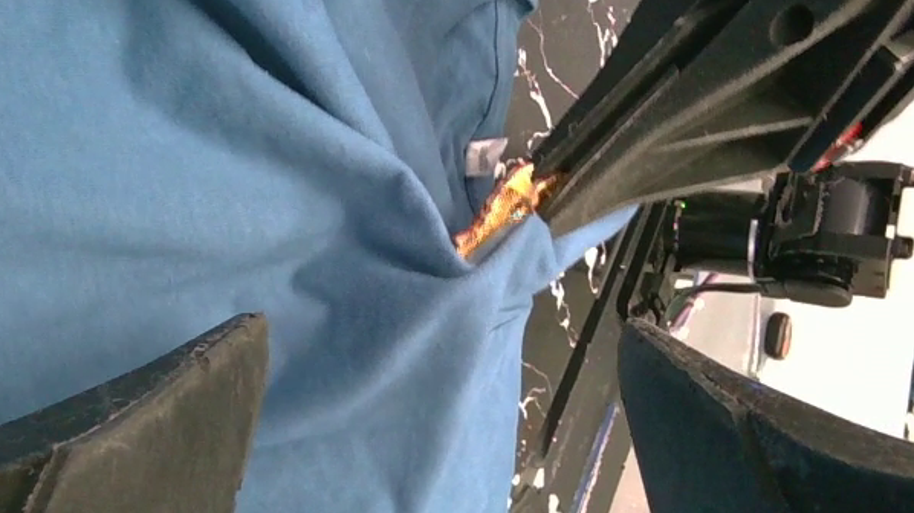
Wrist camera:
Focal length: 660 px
Quick check: fingertips to the garment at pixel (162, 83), along the approach axis, how far?
Answer: around 5.1 cm
Where is the garment left-right relative to the gripper fingers, and how far?
Answer: left: 6.7 cm
